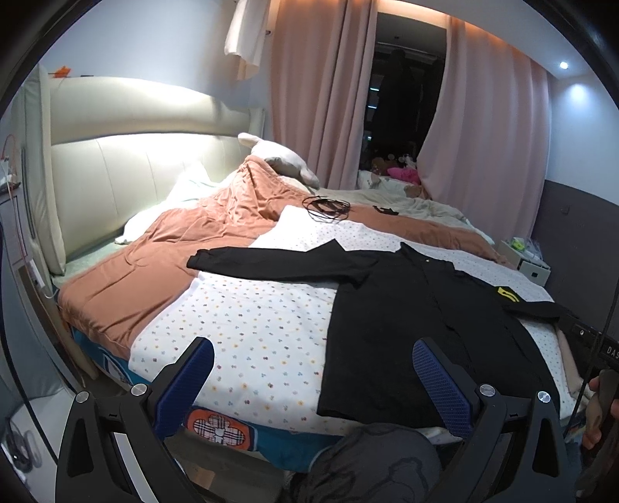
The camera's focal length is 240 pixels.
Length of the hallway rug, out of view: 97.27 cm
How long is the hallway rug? The hallway rug is 97.27 cm long.
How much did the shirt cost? The photo can't tell me what the shirt cost.
Estimate, in the real 3D scene, the distance from the black long-sleeved shirt at (410, 321) to the white dotted sheet at (252, 328). Roughly is fine. Don't use digits. Thirty-three centimetres
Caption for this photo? Black shirt spread out for folding
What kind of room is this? It's a bedroom with a large bed and long curtains.
